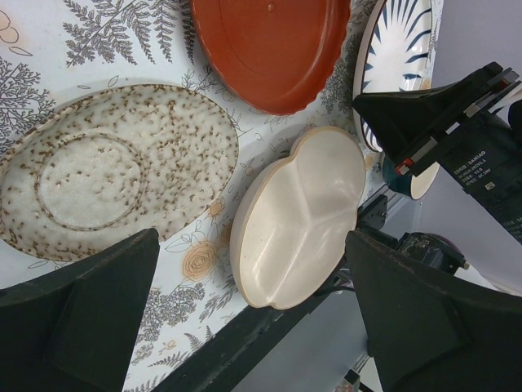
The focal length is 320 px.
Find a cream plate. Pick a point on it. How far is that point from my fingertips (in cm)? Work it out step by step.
Where the fingertips would meet: at (251, 237), depth ~ 14.9 cm
Cream plate: at (296, 216), depth ~ 33.8 cm
Forward = object depth - fingertip depth = 33.8 - 14.9 = 18.9 cm
Right of the fingertips ~ 4.5 cm
Down from the fingertips ~ 0.0 cm
Distance = sqrt(forward**2 + right**2 + down**2) = sqrt(18.9**2 + 4.5**2 + 0.0**2) = 19.4 cm
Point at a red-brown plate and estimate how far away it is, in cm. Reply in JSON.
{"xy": [274, 49], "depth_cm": 27.5}
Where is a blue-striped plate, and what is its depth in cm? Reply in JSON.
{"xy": [394, 52], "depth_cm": 40.6}
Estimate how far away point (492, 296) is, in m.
0.074
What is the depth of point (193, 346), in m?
0.341
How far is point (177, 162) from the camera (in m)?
0.244
